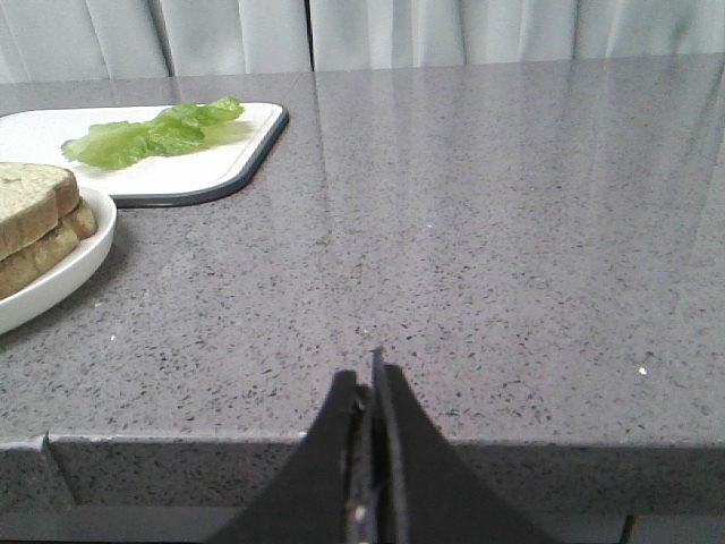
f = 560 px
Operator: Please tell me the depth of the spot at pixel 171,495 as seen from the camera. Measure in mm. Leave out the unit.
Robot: 212
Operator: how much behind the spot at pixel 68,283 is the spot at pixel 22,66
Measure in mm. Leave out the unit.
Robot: 495
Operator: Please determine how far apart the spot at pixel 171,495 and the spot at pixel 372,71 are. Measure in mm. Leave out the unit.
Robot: 618
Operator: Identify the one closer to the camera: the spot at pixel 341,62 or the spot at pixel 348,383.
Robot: spot at pixel 348,383
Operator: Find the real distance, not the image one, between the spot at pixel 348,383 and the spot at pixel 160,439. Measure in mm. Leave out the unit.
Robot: 128
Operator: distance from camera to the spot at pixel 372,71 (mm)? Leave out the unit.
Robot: 726
